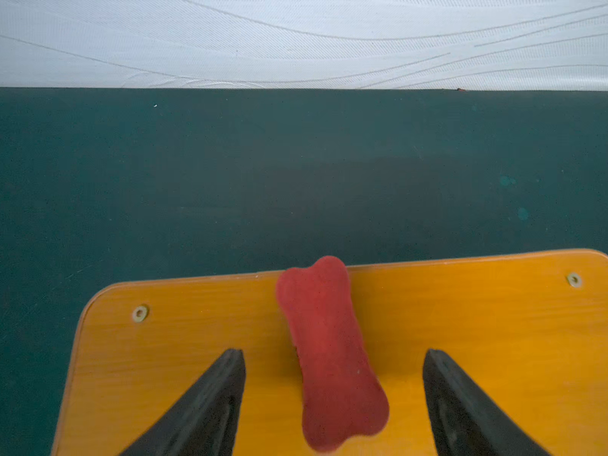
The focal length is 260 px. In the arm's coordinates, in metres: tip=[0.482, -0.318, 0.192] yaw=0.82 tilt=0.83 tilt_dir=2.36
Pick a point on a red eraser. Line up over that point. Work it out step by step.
Red eraser: pixel (344, 398)
Going straight down, the gripper lands at: (333, 359)
Offset right in the picture: about 0.004 m
Offset up in the picture: about -0.013 m
Picture right, in the arm's axes = (cos(yaw), sin(yaw)) = (cos(0.82), sin(0.82)) = (0.682, 0.731)
Picture up, in the arm's axes = (-sin(yaw), cos(yaw)) = (-0.731, 0.682)
Move = offset right * picture right + offset up * picture up = 0.004 * (0.682, 0.731) + (-0.013) * (-0.731, 0.682) = (0.012, -0.006) m
Goal = tip + move = (0.482, -0.318) + (0.012, -0.006) = (0.494, -0.324) m
Length of the move = sqrt(0.012^2 + (-0.006)^2) = 0.013 m
Lined up to begin with (within 0.02 m)? 0.013 < 0.02, so yes
